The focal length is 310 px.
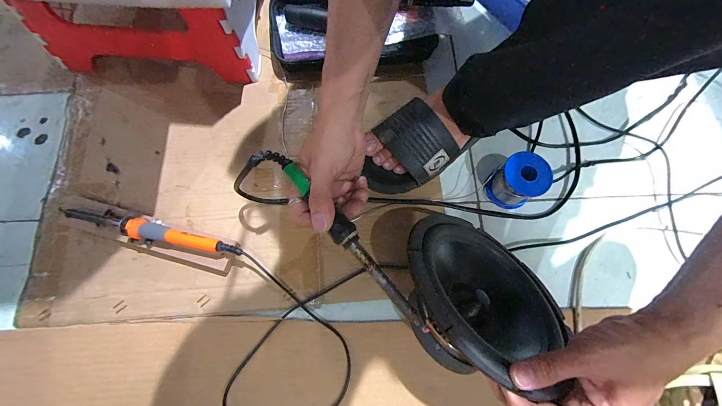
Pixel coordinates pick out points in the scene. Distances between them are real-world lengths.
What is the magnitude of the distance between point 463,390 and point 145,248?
44.1 centimetres

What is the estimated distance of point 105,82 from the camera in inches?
19.67

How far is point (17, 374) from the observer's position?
1.246 feet

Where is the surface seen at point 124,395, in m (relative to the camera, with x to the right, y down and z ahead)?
(-0.283, 0.231, 0.371)

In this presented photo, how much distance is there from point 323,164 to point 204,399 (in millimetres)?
320

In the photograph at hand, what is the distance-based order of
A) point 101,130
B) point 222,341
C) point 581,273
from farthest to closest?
point 101,130 > point 581,273 > point 222,341

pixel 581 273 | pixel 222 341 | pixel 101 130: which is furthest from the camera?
pixel 101 130

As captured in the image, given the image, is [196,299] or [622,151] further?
[622,151]

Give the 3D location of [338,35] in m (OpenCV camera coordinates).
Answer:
(-0.023, -0.171, 0.315)

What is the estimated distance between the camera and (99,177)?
0.454m

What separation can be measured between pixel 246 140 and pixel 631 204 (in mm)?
604

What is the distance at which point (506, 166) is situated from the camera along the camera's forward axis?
0.415m

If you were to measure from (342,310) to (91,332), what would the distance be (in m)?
0.318

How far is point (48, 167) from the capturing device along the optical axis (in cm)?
45.6

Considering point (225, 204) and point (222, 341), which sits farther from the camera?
point (225, 204)

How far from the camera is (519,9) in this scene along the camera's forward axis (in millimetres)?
494

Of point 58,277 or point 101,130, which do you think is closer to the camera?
point 58,277

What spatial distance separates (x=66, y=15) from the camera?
0.487m

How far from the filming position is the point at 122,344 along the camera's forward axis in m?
0.388

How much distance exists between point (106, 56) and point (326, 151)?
453mm

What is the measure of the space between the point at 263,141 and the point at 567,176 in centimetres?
47.2

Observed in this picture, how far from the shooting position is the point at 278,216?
440 mm

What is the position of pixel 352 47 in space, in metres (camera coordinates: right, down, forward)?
(-0.009, -0.158, 0.314)
